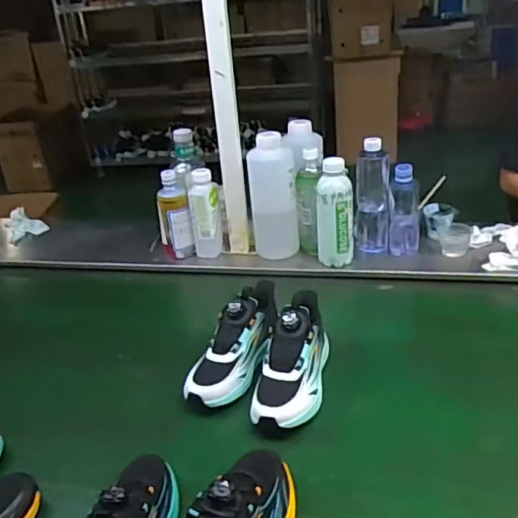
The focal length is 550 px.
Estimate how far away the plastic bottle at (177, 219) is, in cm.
114.6
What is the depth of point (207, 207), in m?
1.12
